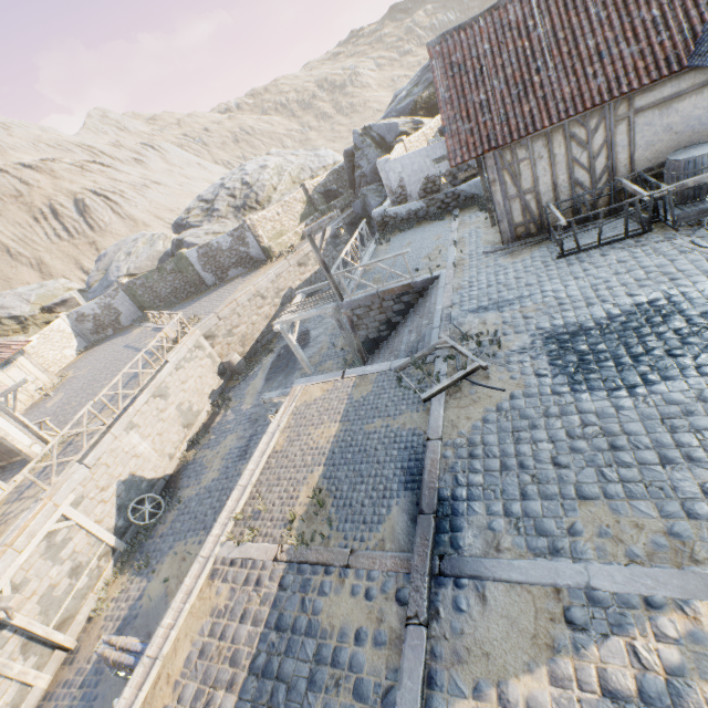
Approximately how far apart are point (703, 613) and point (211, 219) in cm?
3561

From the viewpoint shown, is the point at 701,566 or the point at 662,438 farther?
the point at 662,438

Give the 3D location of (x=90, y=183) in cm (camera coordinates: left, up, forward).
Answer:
(4111, 2663, 5516)

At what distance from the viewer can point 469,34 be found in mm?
10484

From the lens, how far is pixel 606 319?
7.10 meters

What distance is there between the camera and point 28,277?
1761 inches

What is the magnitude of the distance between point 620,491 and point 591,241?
7.16m

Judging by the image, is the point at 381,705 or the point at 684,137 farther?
the point at 684,137

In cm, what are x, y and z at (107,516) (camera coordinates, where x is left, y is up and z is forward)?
(880, -579, 1266)

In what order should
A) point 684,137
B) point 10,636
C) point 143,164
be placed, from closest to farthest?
point 684,137 < point 10,636 < point 143,164

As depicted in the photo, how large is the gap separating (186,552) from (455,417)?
9.89 meters

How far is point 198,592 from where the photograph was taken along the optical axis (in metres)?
6.16

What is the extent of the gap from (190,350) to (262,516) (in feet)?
46.2

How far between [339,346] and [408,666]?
14.6m

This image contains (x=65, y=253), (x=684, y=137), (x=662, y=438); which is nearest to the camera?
(x=662, y=438)

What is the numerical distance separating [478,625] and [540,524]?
1476 mm

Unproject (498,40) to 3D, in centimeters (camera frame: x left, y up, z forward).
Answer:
(-409, 888, 1002)

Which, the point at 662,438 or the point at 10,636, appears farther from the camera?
the point at 10,636

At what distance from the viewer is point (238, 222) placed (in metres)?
30.6

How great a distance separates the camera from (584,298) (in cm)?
789

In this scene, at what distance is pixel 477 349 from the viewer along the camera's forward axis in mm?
8086

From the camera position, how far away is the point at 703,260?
724cm

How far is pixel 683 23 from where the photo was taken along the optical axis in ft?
26.4
